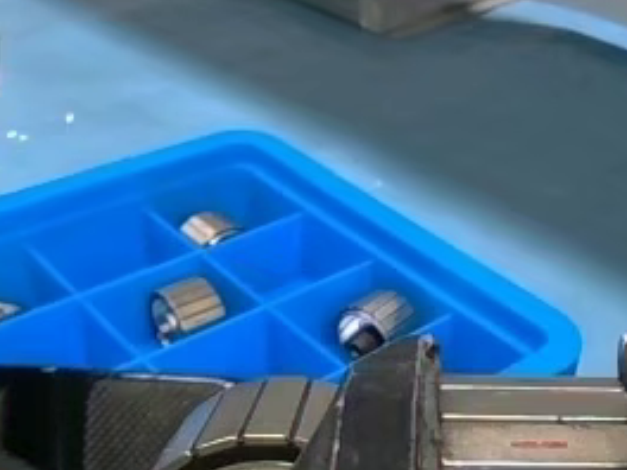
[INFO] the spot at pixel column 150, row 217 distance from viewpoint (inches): 17
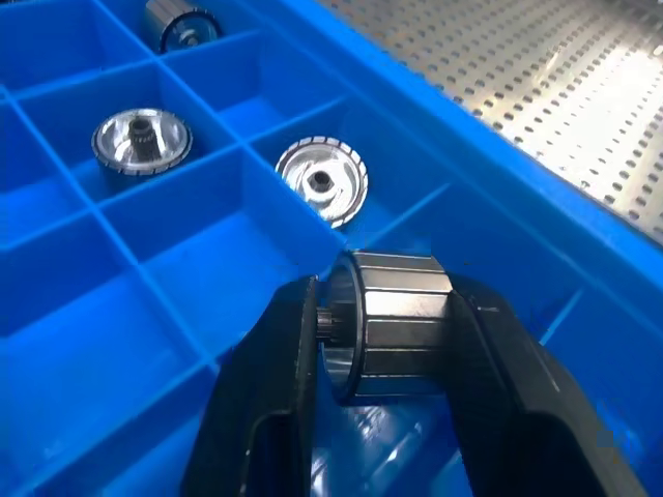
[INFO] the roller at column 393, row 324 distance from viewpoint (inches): 3
